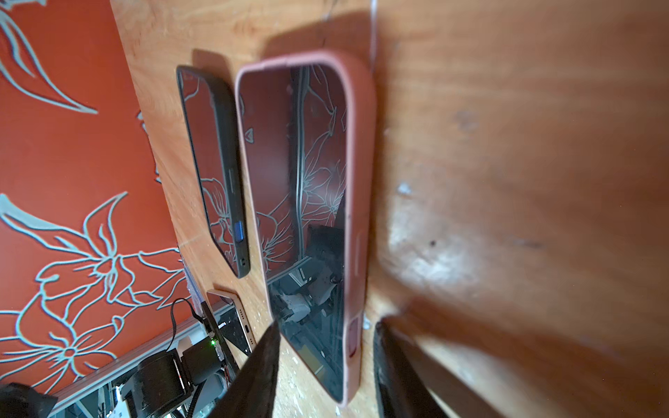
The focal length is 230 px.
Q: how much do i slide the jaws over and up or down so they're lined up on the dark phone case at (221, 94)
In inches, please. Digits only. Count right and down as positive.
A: (-2.3, -3.1)
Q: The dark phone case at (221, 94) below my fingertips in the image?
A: No.
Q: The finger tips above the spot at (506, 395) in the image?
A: Yes.
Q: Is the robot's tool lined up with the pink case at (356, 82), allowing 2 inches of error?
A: No.
